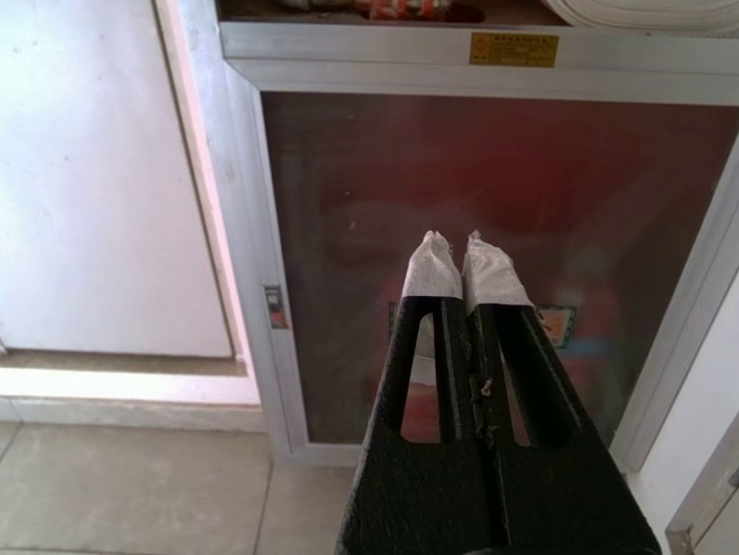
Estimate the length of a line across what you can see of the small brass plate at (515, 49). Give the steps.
Real size ≈ 9.0 cm
Edges: (470, 48), (556, 51)
Apparent size = √((556 − 470)² + (51 − 48)²) = 86 px
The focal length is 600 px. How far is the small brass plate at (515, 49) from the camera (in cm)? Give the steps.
Depth = focal length × real size / apparent size = 600 × 9.0 / 86 = 62.8 cm
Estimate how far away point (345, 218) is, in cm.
77.8
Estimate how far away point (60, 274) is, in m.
1.14
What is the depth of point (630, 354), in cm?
93.4
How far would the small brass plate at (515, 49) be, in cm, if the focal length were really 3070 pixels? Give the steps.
Depth = focal length × real size / apparent size = 3070 × 9.0 / 86 = 321.3 cm
